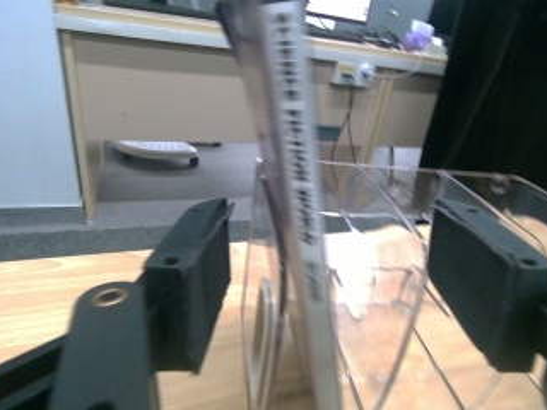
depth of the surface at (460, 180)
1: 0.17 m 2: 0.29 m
2
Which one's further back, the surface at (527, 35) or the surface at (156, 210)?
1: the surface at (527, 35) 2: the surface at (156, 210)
2
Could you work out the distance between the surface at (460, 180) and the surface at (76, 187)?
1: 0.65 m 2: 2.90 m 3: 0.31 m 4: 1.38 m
4
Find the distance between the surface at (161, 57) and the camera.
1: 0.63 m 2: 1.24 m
2
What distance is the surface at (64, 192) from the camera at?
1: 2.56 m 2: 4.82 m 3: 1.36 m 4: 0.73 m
3
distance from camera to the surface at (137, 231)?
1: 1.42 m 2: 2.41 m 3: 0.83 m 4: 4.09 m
1
